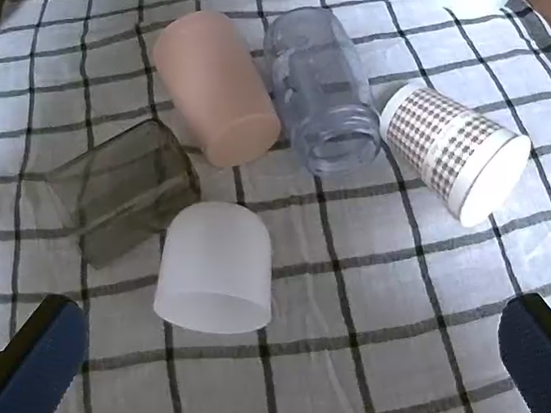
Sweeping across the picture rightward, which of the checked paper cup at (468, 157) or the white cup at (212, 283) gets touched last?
the checked paper cup

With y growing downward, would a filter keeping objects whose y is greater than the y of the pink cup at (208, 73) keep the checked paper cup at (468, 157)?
yes

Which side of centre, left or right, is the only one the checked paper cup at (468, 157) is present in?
right

